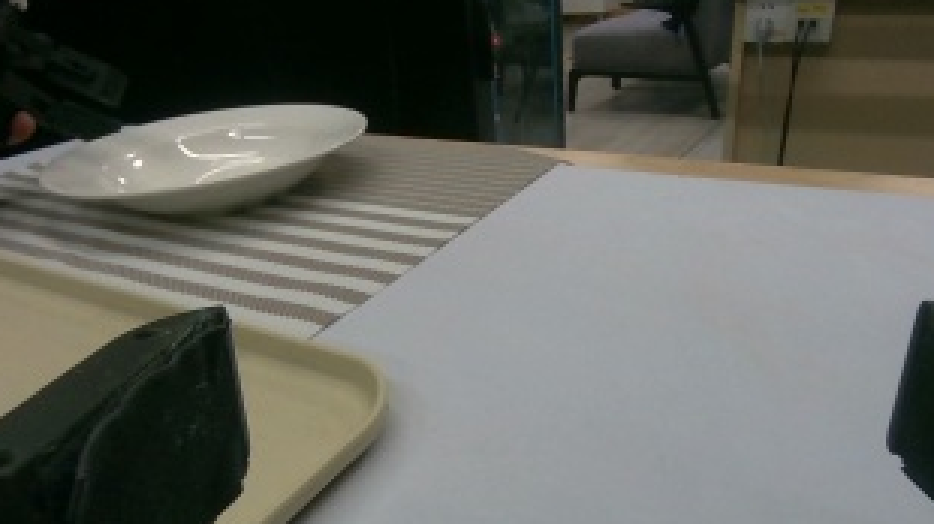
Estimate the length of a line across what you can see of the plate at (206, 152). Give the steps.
Physical size ≈ 19.2 cm
Edge pixels: (44, 189), (359, 137)
Apparent size = sqrt((359 - 44)^2 + (189 - 137)^2) = 319 px
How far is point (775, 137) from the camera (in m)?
1.462
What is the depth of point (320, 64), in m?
1.330
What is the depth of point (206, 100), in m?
1.136
